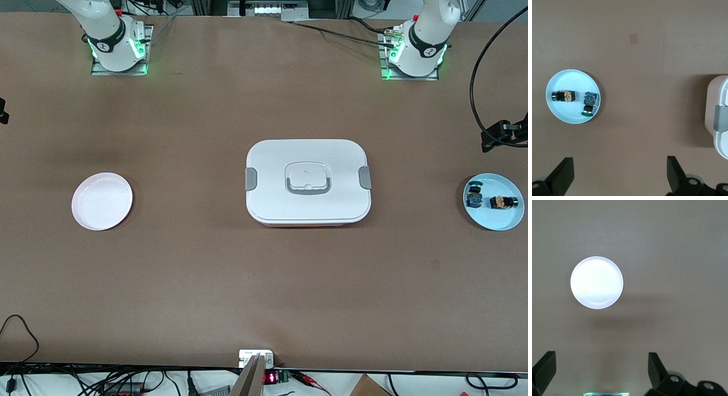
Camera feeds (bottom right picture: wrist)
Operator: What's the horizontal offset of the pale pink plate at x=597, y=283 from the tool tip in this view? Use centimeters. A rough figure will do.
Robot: left: 4 centimeters
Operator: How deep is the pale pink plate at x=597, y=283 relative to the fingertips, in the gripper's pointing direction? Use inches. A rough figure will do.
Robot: approx. 16 inches
